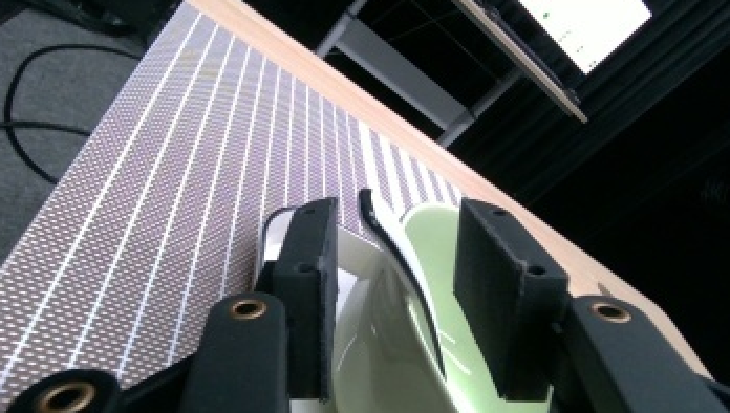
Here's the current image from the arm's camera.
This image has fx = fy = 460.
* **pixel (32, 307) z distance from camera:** 126 millimeters.
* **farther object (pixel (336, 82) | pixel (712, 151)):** Pixel (712, 151).
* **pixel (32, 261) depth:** 135 millimeters.
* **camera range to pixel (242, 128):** 256 millimeters.
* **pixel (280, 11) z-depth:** 2126 millimeters.
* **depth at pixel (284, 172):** 255 millimeters.
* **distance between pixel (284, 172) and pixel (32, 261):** 137 millimeters.
